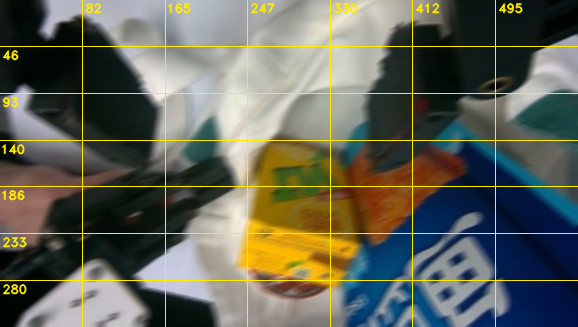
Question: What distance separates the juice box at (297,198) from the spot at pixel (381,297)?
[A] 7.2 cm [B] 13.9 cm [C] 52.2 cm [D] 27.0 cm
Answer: A

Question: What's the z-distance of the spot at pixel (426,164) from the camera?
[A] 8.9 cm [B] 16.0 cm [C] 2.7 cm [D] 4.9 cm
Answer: B

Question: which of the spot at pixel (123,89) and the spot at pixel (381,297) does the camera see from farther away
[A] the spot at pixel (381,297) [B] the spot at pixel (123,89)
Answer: A

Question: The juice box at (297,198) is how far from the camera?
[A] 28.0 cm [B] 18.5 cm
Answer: B

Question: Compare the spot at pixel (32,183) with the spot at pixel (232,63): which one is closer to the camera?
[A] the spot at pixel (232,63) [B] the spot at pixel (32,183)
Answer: A

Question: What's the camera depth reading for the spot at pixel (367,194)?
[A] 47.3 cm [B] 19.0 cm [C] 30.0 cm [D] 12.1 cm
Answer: B

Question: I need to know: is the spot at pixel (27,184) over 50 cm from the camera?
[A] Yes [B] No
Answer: B

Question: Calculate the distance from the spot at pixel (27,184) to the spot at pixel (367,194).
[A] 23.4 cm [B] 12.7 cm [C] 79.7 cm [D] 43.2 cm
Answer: A

